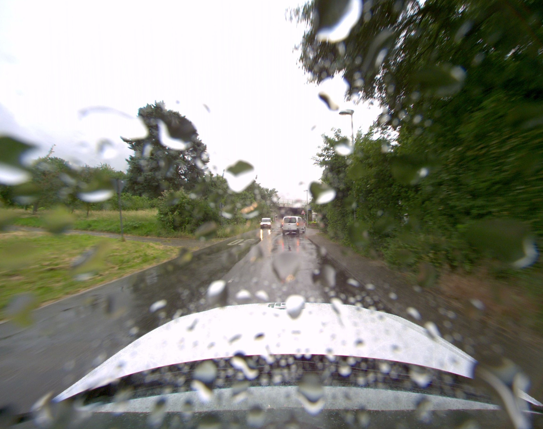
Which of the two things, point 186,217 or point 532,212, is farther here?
point 186,217

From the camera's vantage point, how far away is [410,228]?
228 inches

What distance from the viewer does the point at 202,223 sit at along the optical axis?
19.3 meters

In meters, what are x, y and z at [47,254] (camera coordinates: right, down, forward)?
(-6.89, 1.23, 7.33)

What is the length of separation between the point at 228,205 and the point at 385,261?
23300 millimetres

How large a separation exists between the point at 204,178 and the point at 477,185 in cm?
2938

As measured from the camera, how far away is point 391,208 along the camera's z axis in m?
6.85

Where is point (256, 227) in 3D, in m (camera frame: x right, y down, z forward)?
(-2.37, 2.19, 38.72)

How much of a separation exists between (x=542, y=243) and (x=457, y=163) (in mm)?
1876

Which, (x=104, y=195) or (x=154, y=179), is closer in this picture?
(x=154, y=179)

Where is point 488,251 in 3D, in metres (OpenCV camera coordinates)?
(3.59, 0.61, 3.52)

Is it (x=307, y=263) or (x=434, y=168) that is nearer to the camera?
(x=434, y=168)

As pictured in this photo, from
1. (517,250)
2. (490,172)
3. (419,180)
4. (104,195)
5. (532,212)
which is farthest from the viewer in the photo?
(104,195)

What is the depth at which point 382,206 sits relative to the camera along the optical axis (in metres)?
7.33

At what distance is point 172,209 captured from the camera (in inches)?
712

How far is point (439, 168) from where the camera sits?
14.3ft

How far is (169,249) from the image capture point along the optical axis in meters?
11.7

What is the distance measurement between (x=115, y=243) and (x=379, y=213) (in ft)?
34.8

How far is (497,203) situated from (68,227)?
2491 centimetres

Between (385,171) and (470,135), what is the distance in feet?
8.08

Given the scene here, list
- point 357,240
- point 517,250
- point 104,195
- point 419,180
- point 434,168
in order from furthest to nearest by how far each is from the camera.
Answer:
point 104,195 → point 357,240 → point 419,180 → point 434,168 → point 517,250

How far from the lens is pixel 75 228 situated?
1840 cm

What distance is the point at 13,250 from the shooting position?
818cm
